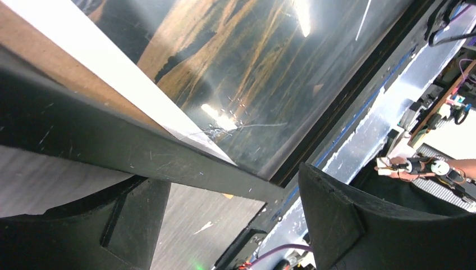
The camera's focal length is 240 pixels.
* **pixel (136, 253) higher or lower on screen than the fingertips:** Lower.
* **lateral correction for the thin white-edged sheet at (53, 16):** Left by 5.1 centimetres.
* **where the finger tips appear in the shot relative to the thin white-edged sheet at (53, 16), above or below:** Below.
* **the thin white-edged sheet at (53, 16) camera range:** 7.0 centimetres.
